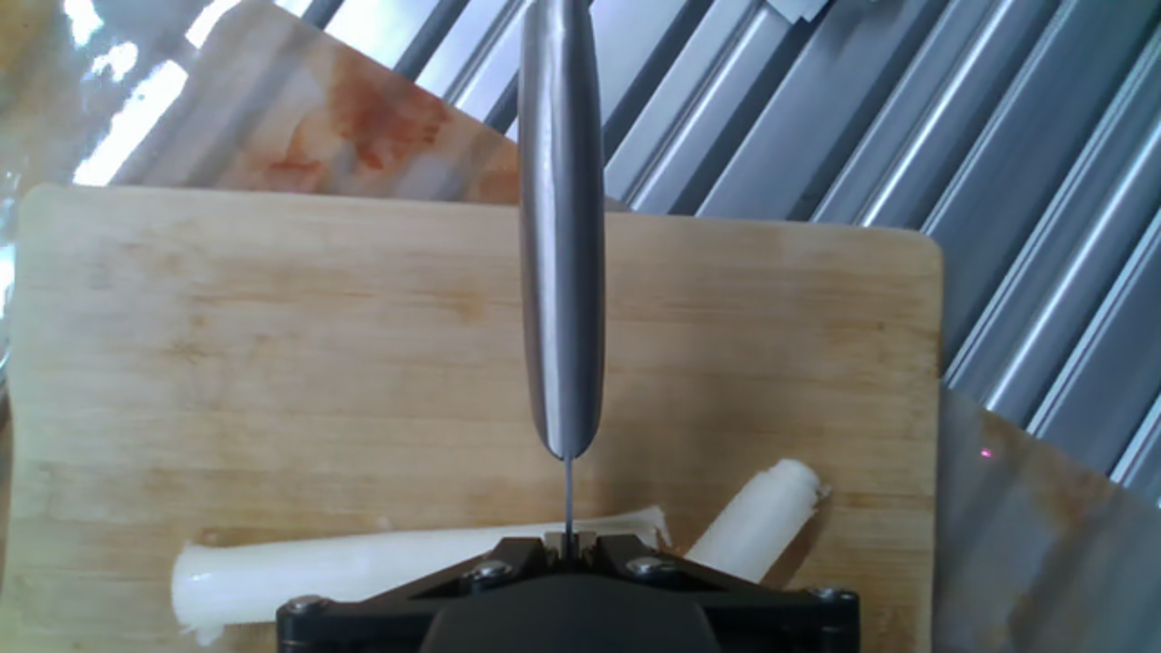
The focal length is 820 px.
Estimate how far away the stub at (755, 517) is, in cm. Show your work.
Real size ≈ 2.6 cm
Endpoints: (734, 499), (791, 549)
Size in pixels = √((791 − 734)² + (549 − 499)²) = 76 px
Distance = focal length × real size / size in pixels = 820 × 2.6 / 76 = 28.1 cm
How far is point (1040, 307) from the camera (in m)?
0.33
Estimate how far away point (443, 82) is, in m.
0.32
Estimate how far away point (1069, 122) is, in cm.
33.0
